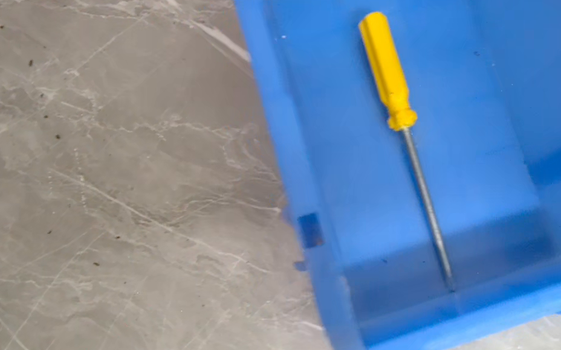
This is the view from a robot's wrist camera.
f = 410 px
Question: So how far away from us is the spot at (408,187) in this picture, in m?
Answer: 0.248 metres

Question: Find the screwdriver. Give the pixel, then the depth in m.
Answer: (390,79), 0.247 metres

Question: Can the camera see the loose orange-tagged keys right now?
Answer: no

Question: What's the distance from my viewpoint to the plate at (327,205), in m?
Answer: This photo doesn't show any plate.

